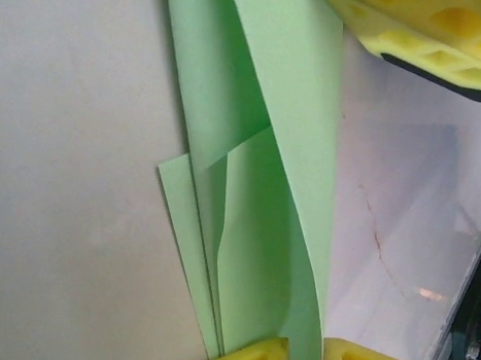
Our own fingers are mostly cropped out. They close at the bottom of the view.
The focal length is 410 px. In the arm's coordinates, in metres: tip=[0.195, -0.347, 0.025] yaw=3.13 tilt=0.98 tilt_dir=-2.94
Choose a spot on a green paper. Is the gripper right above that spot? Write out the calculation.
Green paper: at (175, 172)
Spot straight below the gripper: (302, 358)
Gap right in the image ≈ -0.024 m
Gap up in the image ≈ 0.047 m
Image right, in the arm's axes = (cos(yaw), sin(yaw)) = (cos(3.13), sin(3.13)) = (-1.000, 0.012)
Image up, in the arm's axes = (-sin(yaw), cos(yaw)) = (-0.012, -1.000)
Move = gap right × image right + gap up × image up = -0.024 × (-1.000, 0.012) + 0.047 × (-0.012, -1.000) = (0.023, -0.047) m
Target = tip + move = (0.195, -0.347) + (0.023, -0.047) = (0.218, -0.394) m
Distance to move = √(0.023² + (-0.047)²) = 0.052 m
Lined up (within 0.02 m)? 0.052 ≥ 0.02, so no
